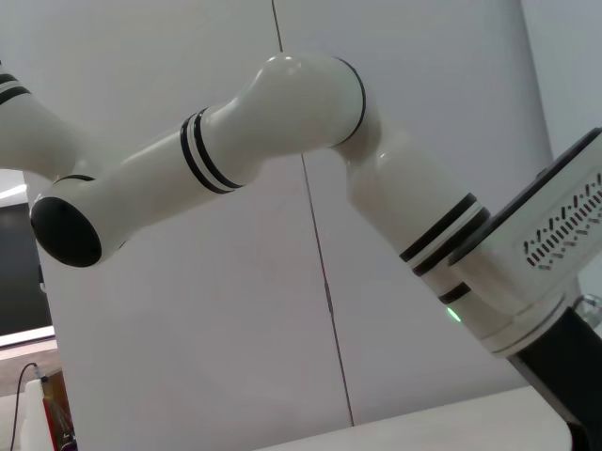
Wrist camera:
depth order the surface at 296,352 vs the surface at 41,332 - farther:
The surface at 41,332.
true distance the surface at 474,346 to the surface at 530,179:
10 in.
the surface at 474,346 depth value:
33 in.
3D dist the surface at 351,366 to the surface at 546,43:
21 in.
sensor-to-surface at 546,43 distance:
31 in.
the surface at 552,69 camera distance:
31 in.
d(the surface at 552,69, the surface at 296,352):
21 in.
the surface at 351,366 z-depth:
33 in.
